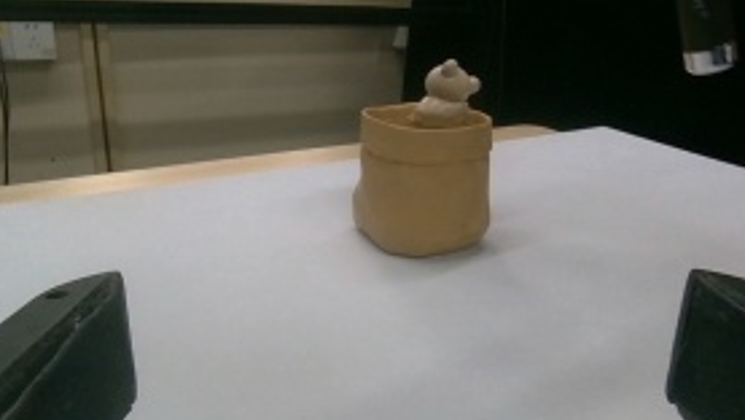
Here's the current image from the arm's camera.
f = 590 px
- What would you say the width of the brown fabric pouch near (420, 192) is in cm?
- approximately 7.4 cm
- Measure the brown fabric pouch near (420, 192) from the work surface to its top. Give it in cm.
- approximately 7.6 cm
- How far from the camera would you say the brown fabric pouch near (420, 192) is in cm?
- approximately 32.4 cm
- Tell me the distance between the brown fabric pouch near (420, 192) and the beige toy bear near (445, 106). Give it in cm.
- approximately 6.5 cm
